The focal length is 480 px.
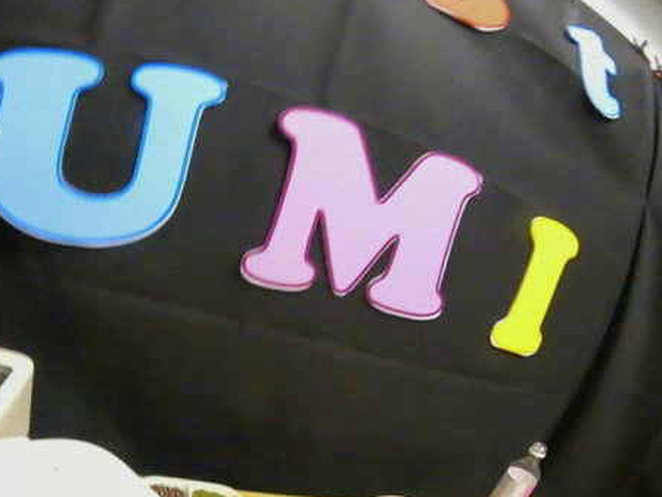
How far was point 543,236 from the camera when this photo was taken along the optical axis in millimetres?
886

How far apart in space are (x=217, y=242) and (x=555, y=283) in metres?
0.697

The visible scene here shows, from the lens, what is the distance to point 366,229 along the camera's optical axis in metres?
0.739

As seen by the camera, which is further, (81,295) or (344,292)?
(344,292)

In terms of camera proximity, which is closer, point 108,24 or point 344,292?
point 108,24

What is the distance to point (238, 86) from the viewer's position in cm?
64.5

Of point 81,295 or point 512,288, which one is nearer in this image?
point 81,295

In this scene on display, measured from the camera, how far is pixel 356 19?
699mm

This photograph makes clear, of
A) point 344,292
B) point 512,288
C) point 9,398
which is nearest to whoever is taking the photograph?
point 9,398

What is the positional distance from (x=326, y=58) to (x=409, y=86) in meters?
0.144

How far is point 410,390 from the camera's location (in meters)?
0.814

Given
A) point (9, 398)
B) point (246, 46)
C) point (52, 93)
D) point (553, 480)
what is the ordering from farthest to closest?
1. point (553, 480)
2. point (246, 46)
3. point (52, 93)
4. point (9, 398)

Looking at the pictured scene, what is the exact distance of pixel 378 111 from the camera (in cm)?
72.6

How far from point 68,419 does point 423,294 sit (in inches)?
24.68

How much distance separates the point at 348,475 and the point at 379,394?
0.629ft

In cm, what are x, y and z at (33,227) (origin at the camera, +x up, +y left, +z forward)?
(4.8, 39.5, 55.0)

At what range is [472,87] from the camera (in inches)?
31.25

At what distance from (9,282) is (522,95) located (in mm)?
978

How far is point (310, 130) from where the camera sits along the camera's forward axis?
68.7 cm

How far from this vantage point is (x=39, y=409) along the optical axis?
569 mm

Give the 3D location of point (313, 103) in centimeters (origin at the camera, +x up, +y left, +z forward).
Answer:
(24.7, 1.2, 68.9)

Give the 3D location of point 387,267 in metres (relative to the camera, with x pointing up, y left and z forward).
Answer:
(-0.032, -0.091, 0.764)

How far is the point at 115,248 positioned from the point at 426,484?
0.807 meters
